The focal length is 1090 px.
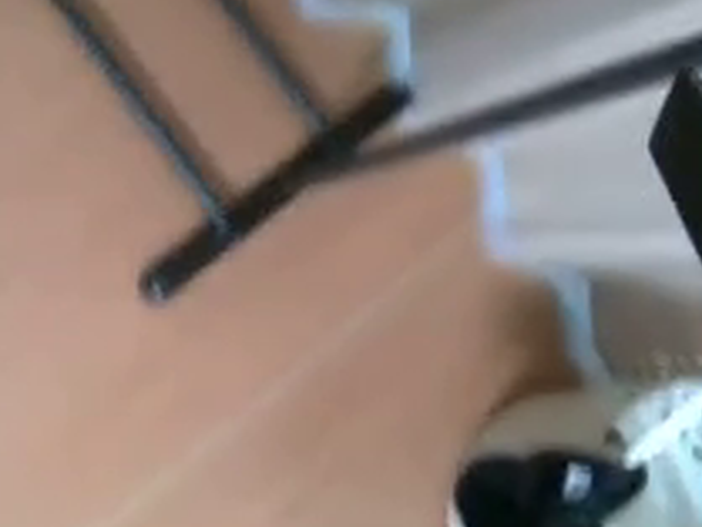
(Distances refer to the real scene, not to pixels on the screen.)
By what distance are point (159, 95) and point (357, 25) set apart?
0.265 m

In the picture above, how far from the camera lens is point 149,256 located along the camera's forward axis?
1.178 m

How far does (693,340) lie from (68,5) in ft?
2.559

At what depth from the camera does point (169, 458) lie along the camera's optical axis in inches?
46.57

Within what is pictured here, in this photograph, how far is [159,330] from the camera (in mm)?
1181

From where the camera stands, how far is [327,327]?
1.259 m

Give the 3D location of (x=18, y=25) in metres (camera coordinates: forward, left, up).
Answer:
(1.130, 0.366, 0.261)

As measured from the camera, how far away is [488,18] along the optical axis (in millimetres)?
1156

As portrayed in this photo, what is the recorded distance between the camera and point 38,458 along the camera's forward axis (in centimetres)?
112.7

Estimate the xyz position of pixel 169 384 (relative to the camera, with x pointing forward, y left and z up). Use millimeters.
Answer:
(1184, 202, -132)

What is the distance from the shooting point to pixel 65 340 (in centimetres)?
114.0

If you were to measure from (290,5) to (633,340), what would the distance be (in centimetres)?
56.8

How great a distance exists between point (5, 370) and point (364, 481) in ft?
1.409

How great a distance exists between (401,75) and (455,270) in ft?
0.793

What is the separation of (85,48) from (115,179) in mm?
151

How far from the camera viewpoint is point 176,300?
118.9 centimetres

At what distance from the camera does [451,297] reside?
1.325 meters

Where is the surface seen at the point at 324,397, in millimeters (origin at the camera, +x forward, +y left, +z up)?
(1256, 36, -151)
